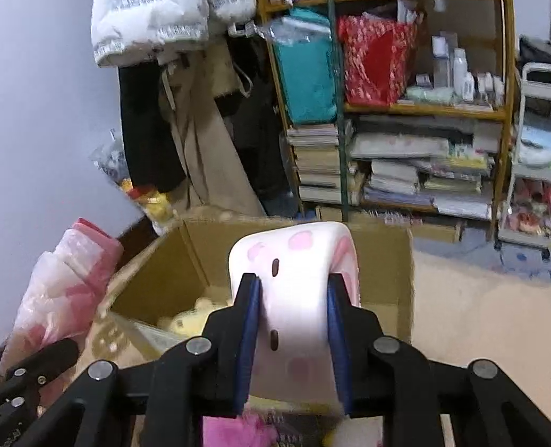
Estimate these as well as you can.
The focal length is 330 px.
The offset in depth of the yellow plush at <195, 317> relative to the swirl-roll plush at <293, 272> is 0.18 metres.
The photo places the crowded shelf at <399, 102> at a depth of 0.81 metres.
From the viewpoint of this photo, point <294, 3> is 0.75 metres away.
Point <463, 65> appears at a camera distance of 0.73 metres.
